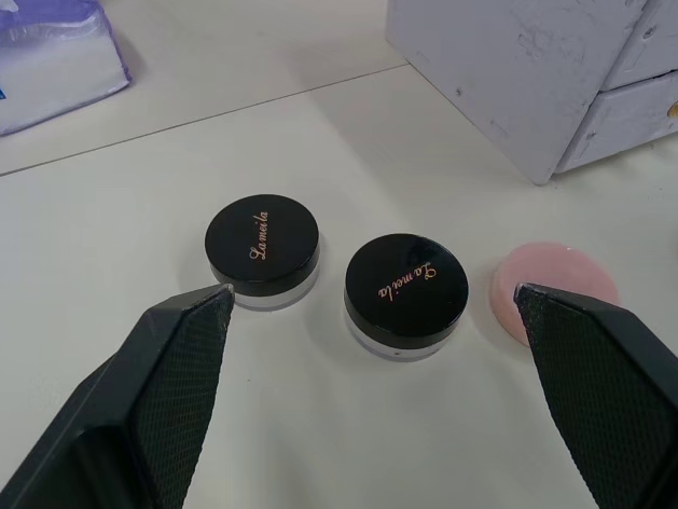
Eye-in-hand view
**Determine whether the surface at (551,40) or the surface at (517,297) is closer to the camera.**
surface at (517,297)

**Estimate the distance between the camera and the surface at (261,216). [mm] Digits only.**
199

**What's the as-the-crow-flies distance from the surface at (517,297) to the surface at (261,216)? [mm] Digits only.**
129

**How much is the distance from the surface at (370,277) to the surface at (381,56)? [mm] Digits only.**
232

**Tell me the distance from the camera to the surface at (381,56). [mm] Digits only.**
338

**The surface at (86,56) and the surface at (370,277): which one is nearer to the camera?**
surface at (370,277)

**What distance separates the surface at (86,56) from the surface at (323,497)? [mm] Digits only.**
302

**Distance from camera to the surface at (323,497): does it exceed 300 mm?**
no

